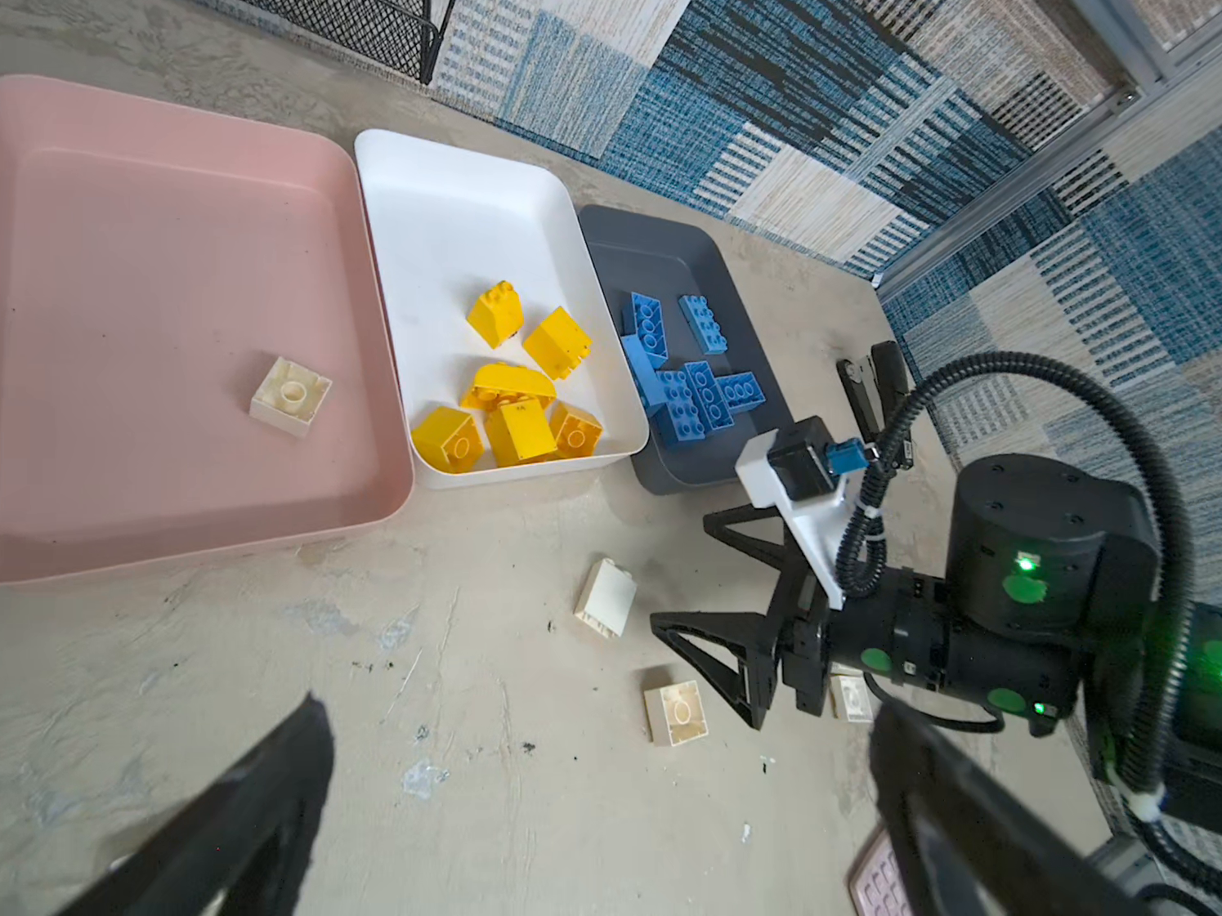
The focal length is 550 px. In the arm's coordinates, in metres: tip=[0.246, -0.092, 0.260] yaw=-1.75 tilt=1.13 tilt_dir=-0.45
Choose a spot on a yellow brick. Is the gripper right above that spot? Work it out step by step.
Yellow brick: at (449, 444)
Spot straight below the gripper: (344, 777)
Offset right in the picture: about 0.019 m
Offset up in the picture: about 0.171 m
Picture right, in the arm's axes = (cos(yaw), sin(yaw)) = (cos(-1.75), sin(-1.75)) = (-0.178, -0.984)
Picture up, in the arm's axes = (-sin(yaw), cos(yaw)) = (0.984, -0.178)
Move = offset right * picture right + offset up * picture up = 0.019 * (-0.178, -0.984) + 0.171 * (0.984, -0.178) = (0.165, -0.049) m
Goal = tip + move = (0.246, -0.092) + (0.165, -0.049) = (0.411, -0.141) m
Length of the move = sqrt(0.165^2 + (-0.049)^2) = 0.172 m
Lined up (within 0.02 m)? 0.172 >= 0.02, so no
